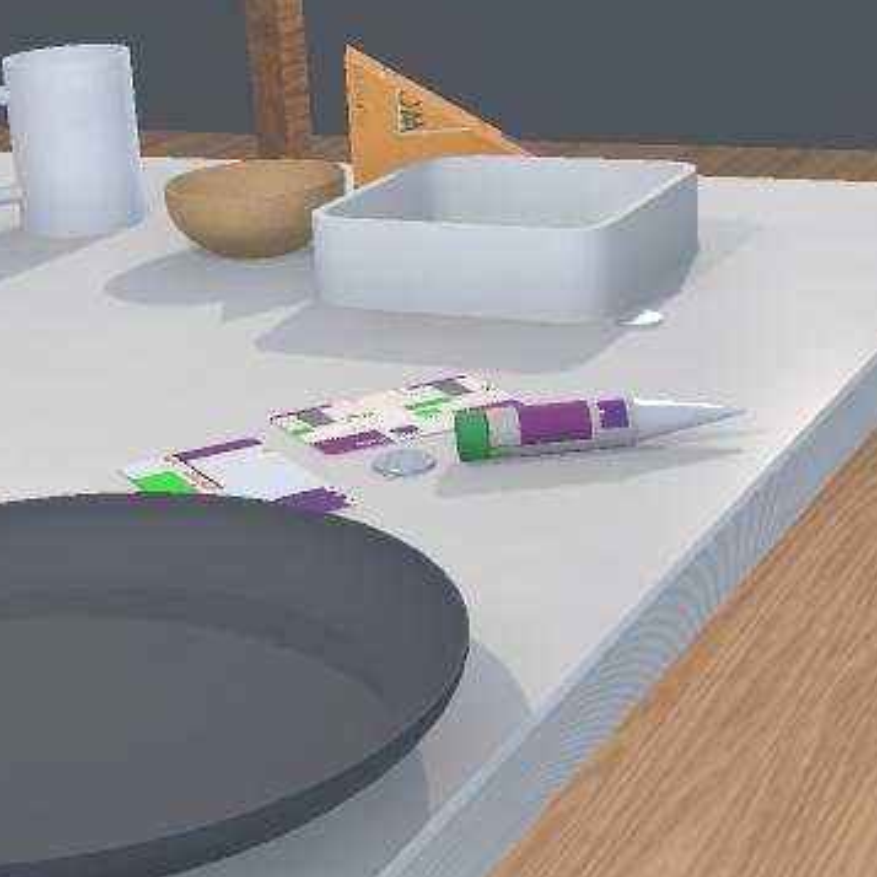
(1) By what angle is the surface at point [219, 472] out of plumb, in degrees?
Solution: 90°
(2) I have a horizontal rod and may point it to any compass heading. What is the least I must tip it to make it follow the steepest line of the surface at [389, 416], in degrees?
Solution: 0°
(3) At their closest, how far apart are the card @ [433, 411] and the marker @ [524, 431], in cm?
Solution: 2.4 cm
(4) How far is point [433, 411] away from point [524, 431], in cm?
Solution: 6.9 cm
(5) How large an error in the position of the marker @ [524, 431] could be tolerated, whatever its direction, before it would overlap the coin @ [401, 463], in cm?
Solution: 0.8 cm
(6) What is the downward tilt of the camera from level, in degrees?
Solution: 19°
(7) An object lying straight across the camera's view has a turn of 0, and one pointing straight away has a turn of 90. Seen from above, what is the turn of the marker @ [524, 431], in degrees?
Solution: 7°
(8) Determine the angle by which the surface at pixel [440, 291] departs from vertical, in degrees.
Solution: 0°
